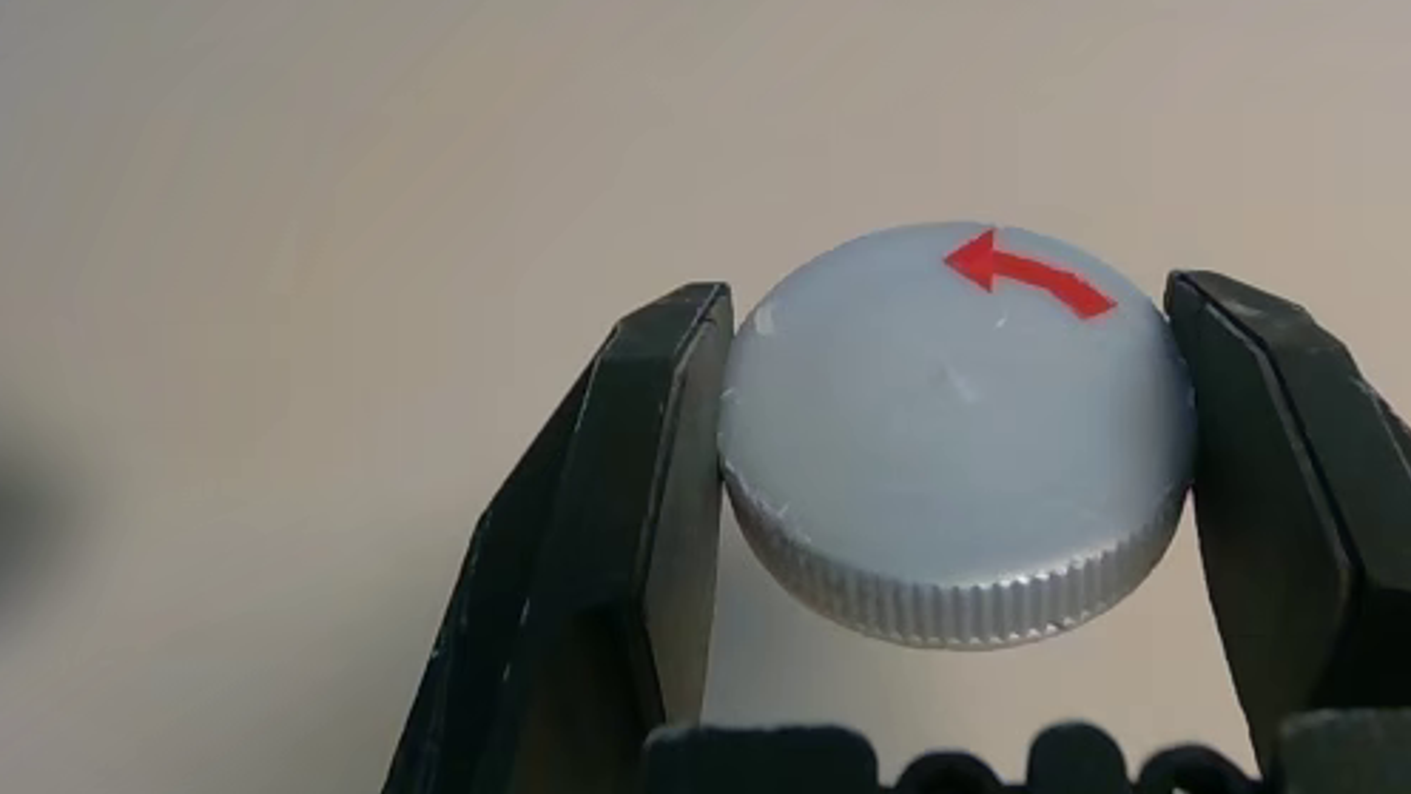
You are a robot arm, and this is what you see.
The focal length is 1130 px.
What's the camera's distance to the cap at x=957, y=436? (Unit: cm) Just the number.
11.1
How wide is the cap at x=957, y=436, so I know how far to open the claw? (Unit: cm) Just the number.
4.8
